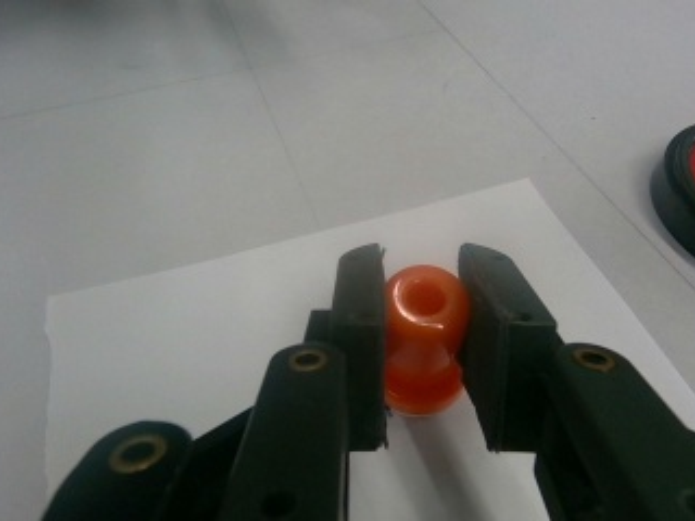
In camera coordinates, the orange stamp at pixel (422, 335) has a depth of 8.1 centimetres.
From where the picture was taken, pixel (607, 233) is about 14.0 centimetres away.
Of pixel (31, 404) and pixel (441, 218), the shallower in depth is pixel (31, 404).
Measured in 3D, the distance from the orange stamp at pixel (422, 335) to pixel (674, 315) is 8.6 centimetres.
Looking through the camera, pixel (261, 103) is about 18.8 centimetres away.
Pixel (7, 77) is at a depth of 20.4 centimetres.
